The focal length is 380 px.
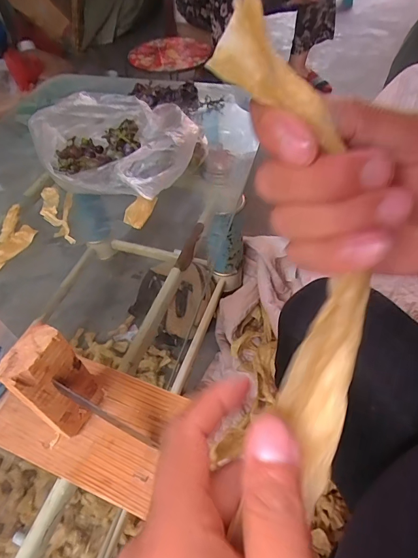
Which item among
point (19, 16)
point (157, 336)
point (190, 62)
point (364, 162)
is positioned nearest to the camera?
point (364, 162)

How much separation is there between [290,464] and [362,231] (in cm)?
8.8

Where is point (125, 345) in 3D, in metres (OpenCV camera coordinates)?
(-0.191, 0.151, 0.870)

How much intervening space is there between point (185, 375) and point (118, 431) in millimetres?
461

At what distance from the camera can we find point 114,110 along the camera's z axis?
1.737ft

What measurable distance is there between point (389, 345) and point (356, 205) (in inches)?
10.32

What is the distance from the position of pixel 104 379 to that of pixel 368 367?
24.1 centimetres

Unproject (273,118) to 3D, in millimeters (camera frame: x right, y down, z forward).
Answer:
(24, -61, 145)

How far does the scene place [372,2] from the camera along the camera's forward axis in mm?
2152

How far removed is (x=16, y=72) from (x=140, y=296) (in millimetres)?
1210

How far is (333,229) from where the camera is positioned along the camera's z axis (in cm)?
15.0

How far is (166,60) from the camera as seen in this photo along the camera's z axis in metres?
1.177

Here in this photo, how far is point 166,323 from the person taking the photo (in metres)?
0.851

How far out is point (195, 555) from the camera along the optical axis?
0.118 meters

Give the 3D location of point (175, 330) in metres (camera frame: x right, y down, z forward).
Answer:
(-0.075, 0.114, 0.851)

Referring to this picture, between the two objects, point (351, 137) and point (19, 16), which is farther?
point (19, 16)

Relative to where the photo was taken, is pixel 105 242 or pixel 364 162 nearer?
pixel 364 162

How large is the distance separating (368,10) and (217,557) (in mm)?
2672

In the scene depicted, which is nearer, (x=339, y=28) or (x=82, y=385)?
(x=82, y=385)

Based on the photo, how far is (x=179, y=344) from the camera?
0.856 m

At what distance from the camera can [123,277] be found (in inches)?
39.79

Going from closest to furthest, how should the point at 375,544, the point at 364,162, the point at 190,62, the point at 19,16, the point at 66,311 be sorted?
the point at 364,162 → the point at 375,544 → the point at 66,311 → the point at 190,62 → the point at 19,16

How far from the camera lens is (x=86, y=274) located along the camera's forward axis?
1016mm
